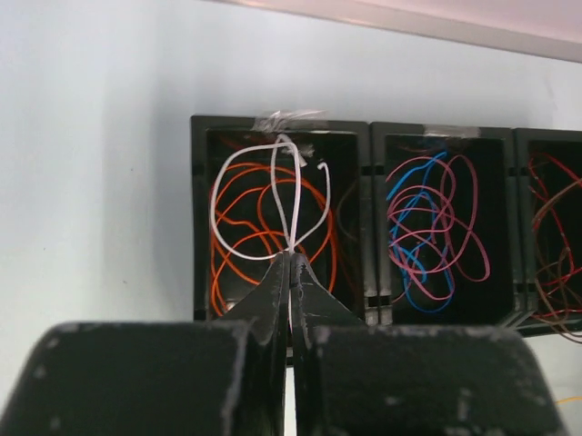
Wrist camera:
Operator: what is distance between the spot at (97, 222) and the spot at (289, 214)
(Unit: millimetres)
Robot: About 153 millimetres.
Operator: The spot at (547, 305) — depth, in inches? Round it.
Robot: 12 inches.
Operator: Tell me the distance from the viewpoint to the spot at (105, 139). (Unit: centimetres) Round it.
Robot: 28 centimetres or so.
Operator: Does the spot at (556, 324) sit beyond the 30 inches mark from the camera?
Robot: no
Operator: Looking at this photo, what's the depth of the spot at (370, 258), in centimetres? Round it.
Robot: I'd estimate 24 centimetres.
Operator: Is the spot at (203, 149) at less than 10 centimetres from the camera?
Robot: no
